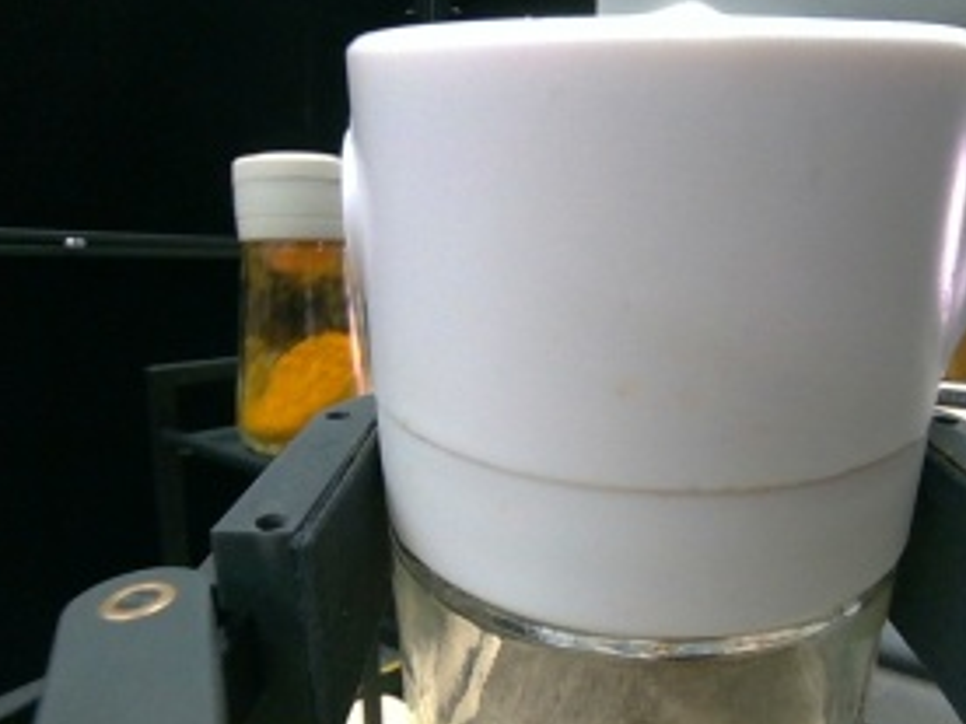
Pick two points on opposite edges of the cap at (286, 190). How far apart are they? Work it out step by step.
Real size ≈ 3.3 cm
Opposite edges: (284, 151), (289, 235)
Size in the image = √((289 - 284)² + (235 - 151)²) = 84 px
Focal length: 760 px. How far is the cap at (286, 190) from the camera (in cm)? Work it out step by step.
Distance = focal length · real size / size in the image = 760 · 3.3 / 84 = 29.9 cm
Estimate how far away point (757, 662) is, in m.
0.07
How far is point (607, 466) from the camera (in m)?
0.06
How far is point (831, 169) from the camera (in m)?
0.06
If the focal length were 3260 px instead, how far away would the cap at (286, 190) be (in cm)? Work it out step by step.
Distance = focal length · real size / size in the image = 3260 · 3.3 / 84 = 128.1 cm
